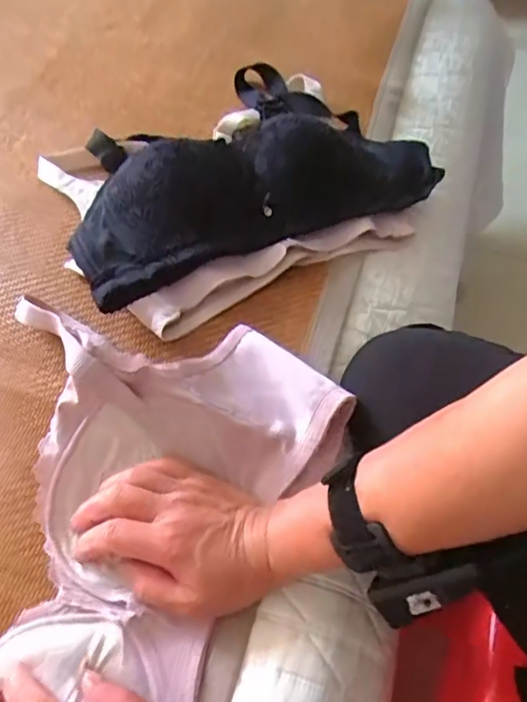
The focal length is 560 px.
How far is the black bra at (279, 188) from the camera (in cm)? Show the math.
Edge pixels: (78, 268), (427, 146)
Actual span ≈ 35.5 cm
Apparent span = √((427 − 78)² + (268 − 146)²) = 370 px
Depth = focal length × actual span ÷ apparent span = 560 × 35.5 ÷ 370 = 53.7 cm
